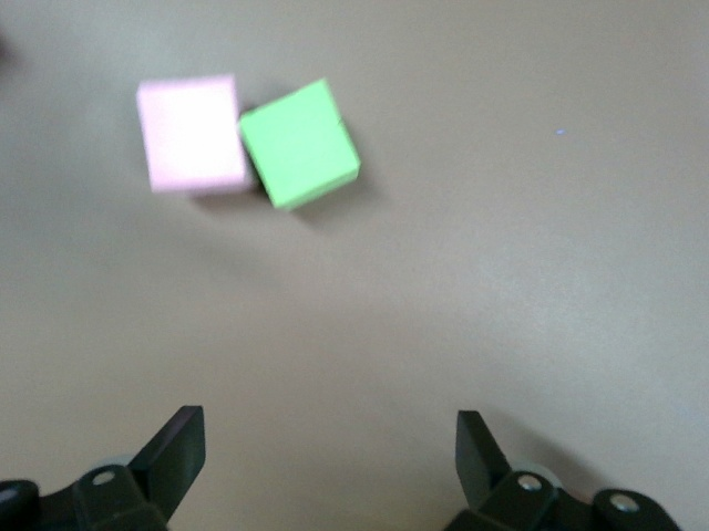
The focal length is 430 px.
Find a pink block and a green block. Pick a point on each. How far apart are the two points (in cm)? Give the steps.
Pink block: at (188, 115), depth ≈ 27.0 cm
Green block: at (296, 138), depth ≈ 27.5 cm
Difference in the image plane ≈ 6.9 cm
Depth difference = 27.5 - 27.0 = 0.5 cm
Total distance = √(difference in the image plane² + depth difference²) = √(6.9² + 0.5²) = 6.9 cm
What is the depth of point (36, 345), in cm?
34.0
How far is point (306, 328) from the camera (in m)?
0.351
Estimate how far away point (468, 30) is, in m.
0.330
